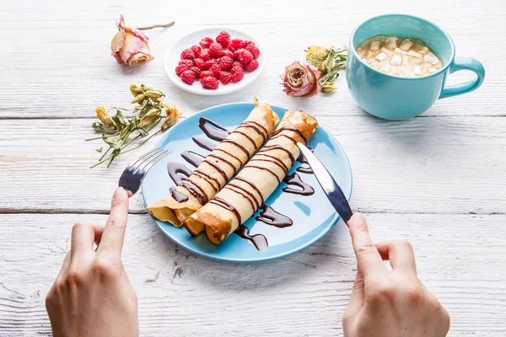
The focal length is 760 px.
Query: Edge to edge, how wide is the blue ceramic plate? Round it.
Result: 0.20 meters
Query: In terms of depth, which comes first from the camera: the blue ceramic plate or the pile of raspberries?
Result: the blue ceramic plate
Query: Which one is farther, camera-wise: the white ceramic bowl or the blue mug?
Result: the white ceramic bowl
Query: Any idea how wide the blue mug is? Round it.
Result: 0.11 meters
Query: Determine the length of the white ceramic bowl. Round it.
Result: 0.13 meters
